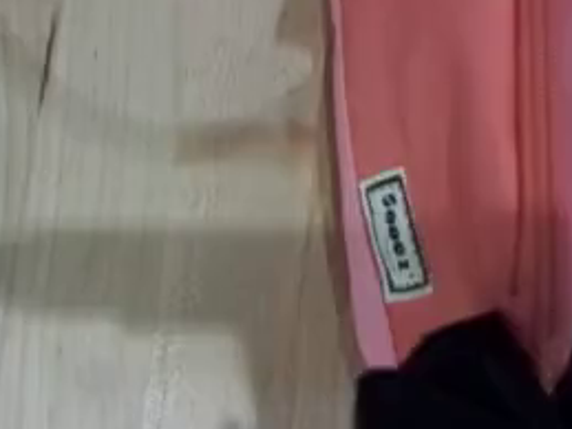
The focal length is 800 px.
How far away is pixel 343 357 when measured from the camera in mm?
266

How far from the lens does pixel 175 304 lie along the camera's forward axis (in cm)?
26.5

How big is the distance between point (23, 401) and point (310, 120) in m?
0.13

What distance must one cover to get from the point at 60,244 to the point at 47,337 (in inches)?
1.18

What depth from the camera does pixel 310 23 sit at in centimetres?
28.4

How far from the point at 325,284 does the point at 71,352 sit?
8.5 centimetres

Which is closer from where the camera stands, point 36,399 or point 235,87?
point 36,399

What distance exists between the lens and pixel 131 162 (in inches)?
10.69

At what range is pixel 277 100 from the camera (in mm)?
279

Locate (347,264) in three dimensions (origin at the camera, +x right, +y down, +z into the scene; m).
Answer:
(0.021, 0.017, 0.271)

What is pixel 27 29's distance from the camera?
27.6 cm

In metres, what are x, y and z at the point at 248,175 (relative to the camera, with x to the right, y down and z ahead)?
(-0.012, -0.013, 0.274)

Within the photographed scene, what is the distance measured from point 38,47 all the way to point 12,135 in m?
0.03

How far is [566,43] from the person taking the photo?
18.2cm

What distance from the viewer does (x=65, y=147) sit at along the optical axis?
27.1 cm

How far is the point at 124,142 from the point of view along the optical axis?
272mm

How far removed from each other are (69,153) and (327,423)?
0.402 ft

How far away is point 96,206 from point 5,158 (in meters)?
0.03

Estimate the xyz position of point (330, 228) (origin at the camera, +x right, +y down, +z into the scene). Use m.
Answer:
(0.015, 0.005, 0.273)
